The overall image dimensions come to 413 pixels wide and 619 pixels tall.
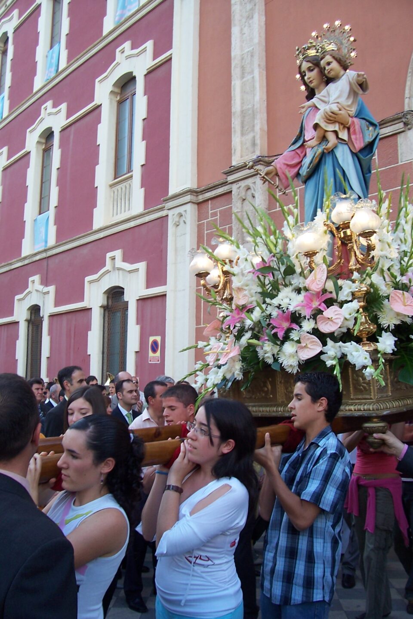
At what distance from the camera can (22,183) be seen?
49.7 feet

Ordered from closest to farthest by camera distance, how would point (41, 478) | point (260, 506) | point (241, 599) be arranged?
point (41, 478) → point (241, 599) → point (260, 506)

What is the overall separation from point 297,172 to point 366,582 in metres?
2.73

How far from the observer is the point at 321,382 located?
8.08ft

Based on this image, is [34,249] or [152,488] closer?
[152,488]

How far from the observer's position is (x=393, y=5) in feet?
22.5

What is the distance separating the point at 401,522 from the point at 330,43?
320 centimetres

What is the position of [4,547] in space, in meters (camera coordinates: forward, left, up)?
(1.26, 0.45, -0.54)

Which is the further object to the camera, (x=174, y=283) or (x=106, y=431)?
(x=174, y=283)

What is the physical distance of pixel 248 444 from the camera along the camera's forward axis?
222 centimetres

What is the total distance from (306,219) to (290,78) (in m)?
5.32

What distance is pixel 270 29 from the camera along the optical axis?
8.50m

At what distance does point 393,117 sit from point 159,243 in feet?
15.5

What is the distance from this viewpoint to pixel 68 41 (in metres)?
13.6

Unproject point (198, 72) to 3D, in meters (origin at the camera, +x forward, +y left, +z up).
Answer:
(9.70, 0.13, 4.12)

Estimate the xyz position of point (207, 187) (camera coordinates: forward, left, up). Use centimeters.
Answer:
(906, -2, 199)

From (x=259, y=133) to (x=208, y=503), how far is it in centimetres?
698

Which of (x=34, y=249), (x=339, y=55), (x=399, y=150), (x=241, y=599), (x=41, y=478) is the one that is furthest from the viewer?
(x=34, y=249)

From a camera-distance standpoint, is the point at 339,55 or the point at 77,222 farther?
the point at 77,222

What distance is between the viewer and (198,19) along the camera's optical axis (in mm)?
9789

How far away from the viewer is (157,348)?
975cm

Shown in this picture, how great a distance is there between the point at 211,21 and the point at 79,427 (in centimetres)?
928

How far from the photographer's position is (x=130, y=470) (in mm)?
2074
